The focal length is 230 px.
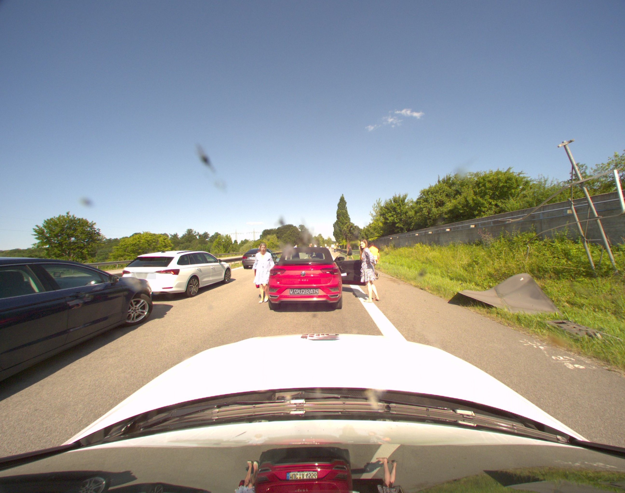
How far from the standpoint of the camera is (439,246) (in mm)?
16336

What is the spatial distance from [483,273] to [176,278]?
11.0 meters

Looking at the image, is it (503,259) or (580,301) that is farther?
(503,259)

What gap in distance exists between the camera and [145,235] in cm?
3906

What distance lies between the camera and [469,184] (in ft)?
57.9

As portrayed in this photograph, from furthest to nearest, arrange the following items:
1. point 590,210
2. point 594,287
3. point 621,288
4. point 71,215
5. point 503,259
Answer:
point 71,215, point 503,259, point 590,210, point 594,287, point 621,288

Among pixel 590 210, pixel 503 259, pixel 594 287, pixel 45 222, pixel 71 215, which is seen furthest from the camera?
pixel 71 215

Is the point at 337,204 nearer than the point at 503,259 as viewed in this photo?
No

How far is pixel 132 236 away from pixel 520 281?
47.7m

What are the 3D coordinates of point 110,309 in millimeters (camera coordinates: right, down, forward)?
(-3460, 1073, 3917)

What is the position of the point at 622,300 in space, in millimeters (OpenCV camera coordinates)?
(6474, 1164, 4954)

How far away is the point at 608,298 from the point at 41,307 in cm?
1020

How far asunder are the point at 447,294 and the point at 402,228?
23.4 metres

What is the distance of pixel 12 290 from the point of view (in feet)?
9.68

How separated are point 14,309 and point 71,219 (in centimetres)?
3806

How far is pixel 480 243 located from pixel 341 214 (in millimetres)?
50273

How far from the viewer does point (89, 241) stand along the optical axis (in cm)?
3032

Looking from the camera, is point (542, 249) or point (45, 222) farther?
point (45, 222)

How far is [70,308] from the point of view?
3.23m

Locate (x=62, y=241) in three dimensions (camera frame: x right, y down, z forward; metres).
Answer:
(-29.98, -0.43, 27.52)

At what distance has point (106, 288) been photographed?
13.0ft

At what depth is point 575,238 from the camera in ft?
25.4

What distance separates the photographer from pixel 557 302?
5830 millimetres
